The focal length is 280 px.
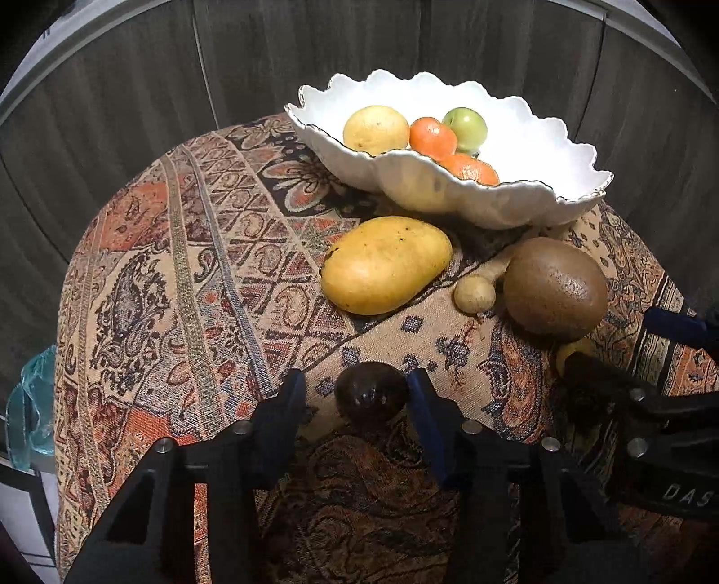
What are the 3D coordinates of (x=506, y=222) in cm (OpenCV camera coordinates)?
(8.7, -4.8, 13.8)

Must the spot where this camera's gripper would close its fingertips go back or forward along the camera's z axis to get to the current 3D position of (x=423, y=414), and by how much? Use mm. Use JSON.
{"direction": "back", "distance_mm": 39}

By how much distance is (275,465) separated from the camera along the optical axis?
70 mm

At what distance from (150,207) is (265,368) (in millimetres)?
226

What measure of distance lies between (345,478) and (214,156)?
0.336m

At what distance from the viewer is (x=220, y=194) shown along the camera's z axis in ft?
0.696

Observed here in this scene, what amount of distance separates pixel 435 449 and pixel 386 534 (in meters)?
0.053

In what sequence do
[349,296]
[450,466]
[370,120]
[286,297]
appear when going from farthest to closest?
1. [370,120]
2. [286,297]
3. [349,296]
4. [450,466]

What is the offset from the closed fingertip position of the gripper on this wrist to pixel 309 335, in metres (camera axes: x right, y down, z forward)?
(-0.023, -0.019, 0.007)

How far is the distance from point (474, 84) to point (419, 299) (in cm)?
31.5

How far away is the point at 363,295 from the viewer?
0.407 feet

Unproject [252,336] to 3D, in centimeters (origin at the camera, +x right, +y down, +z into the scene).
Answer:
(-5.4, 1.7, 13.7)

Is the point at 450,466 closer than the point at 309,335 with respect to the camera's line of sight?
Yes

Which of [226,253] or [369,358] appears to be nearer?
[369,358]

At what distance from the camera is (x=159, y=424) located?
0.106 m

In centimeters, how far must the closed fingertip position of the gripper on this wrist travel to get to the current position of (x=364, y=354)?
1.2

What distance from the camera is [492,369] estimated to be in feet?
0.415

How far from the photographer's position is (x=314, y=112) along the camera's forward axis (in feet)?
0.655

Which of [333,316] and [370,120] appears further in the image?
[370,120]

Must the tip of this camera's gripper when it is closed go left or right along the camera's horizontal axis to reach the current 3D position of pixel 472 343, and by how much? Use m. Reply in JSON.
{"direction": "right", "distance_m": 0.061}

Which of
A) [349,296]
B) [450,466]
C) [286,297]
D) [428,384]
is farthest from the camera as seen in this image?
[286,297]

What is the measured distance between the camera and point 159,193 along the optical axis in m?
0.224

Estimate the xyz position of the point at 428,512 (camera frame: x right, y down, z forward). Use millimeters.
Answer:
(30, 88, 90)

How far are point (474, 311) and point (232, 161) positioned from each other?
0.902 ft

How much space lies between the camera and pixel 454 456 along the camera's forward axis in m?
0.066

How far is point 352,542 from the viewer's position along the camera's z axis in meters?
0.083

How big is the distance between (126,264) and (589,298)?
310mm
